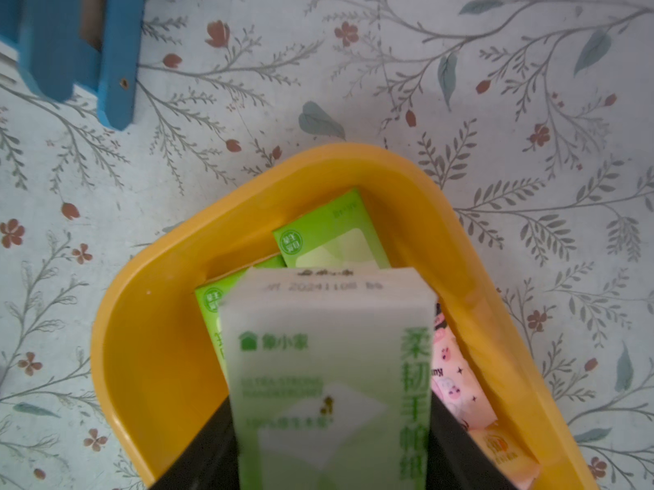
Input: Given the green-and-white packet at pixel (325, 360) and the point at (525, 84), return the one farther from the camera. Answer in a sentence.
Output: The point at (525, 84) is the farther one.
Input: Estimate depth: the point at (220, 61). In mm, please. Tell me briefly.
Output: 174 millimeters from the camera.
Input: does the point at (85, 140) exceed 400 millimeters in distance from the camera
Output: no
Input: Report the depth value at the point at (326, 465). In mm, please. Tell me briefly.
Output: 71 millimeters, roughly.
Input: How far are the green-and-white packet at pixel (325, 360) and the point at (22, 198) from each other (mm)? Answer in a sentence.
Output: It's about 231 millimeters.
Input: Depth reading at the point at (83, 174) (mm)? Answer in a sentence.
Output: It's about 177 millimeters away.
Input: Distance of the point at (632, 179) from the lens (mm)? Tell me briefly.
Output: Maybe 179 millimeters.
